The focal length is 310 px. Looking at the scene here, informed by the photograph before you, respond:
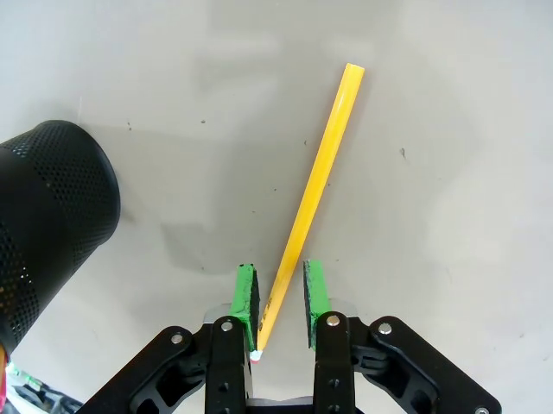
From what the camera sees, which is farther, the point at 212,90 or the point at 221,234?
the point at 221,234

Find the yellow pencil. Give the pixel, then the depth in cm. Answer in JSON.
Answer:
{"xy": [315, 185], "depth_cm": 13.5}

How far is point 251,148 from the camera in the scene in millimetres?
134

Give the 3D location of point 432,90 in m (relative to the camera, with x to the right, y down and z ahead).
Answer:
(0.065, -0.053, 0.114)

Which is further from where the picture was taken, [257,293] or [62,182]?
[257,293]

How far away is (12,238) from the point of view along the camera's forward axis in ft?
0.26

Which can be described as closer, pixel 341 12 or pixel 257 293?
pixel 341 12

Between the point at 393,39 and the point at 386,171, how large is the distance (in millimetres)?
58

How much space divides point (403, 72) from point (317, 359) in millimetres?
112

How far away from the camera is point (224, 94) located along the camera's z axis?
123mm

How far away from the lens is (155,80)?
4.78 inches

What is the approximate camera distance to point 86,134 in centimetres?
13.3

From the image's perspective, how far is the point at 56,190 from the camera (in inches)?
4.17

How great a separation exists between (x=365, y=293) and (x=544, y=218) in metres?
0.12

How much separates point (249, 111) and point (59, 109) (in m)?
0.10

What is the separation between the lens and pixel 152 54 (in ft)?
0.38

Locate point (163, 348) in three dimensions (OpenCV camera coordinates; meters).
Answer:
(-0.036, 0.043, 0.090)

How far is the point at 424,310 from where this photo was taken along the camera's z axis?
0.561 ft
